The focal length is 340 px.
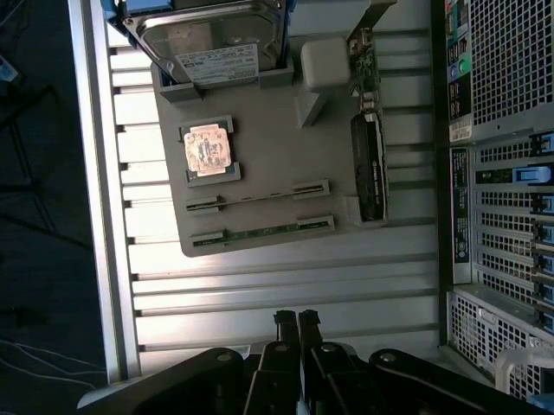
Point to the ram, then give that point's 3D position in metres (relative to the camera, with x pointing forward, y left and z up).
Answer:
[259, 233], at (0.359, 0.018, -0.022)

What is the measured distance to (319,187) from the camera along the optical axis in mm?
336

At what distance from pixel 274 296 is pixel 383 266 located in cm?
12.2

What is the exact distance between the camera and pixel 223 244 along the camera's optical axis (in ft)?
1.114

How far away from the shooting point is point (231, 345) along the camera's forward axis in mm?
373

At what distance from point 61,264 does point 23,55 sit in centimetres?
72.6

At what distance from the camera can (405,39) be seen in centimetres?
35.6

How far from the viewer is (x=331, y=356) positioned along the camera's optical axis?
0.328 feet

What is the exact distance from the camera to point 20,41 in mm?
1145

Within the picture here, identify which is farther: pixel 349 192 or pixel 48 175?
pixel 48 175

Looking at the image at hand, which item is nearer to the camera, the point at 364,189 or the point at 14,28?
the point at 364,189

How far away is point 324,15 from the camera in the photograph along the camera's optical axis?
1.155 feet

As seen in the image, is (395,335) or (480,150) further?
(395,335)

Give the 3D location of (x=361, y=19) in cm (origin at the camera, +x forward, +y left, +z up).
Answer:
(25.0, -6.3, 14.3)

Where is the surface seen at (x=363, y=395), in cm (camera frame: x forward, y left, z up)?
(7.7, -2.0, -4.2)

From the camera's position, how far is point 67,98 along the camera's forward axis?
3.743 ft

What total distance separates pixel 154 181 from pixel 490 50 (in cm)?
33.1
